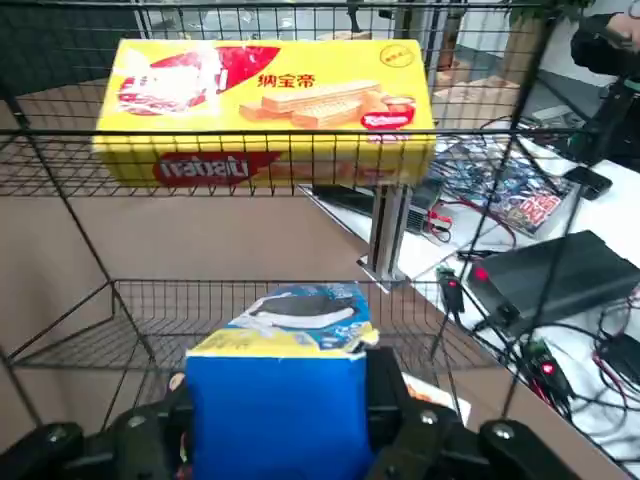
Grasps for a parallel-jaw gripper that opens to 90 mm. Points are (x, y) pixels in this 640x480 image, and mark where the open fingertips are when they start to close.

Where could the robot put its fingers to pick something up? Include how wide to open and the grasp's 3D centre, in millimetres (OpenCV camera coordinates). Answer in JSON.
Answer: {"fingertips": [[262, 160], [265, 122]], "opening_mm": 28, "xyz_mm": [-33, -58, 215]}

